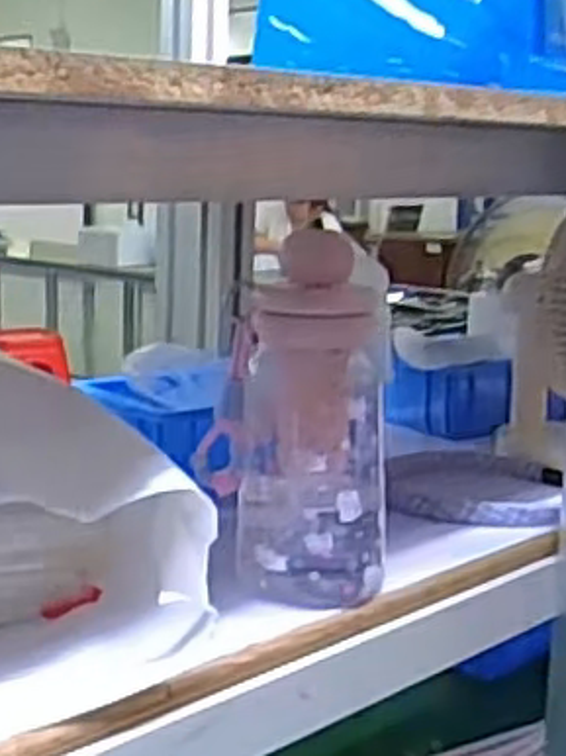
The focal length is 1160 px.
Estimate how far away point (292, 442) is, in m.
0.581
